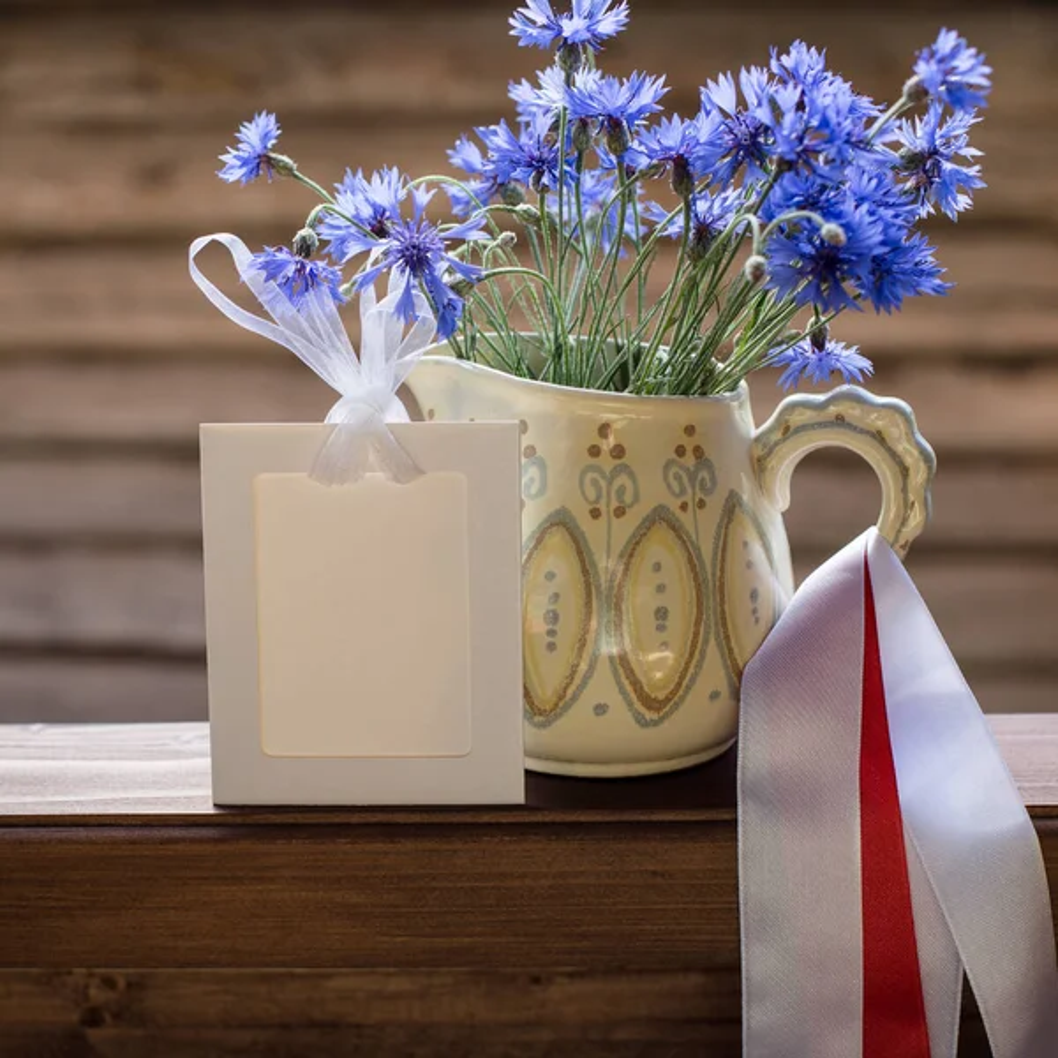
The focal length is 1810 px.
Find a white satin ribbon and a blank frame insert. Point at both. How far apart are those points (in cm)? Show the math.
White satin ribbon: pixel (337, 362), depth ≈ 57.0 cm
Blank frame insert: pixel (364, 616), depth ≈ 56.8 cm
Difference in the image plane ≈ 8.0 cm
Depth difference = 57.0 − 56.8 = 0.2 cm
Total distance = √(difference in the image plane² + depth difference²) = √(8.0² + 0.2²) = 8.0 cm
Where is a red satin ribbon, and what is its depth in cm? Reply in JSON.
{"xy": [886, 880], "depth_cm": 57.1}
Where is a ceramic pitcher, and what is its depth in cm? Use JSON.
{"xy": [658, 551], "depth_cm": 57.7}
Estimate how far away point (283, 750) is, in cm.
57.8
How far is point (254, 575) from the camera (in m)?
0.57
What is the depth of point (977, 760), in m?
0.58
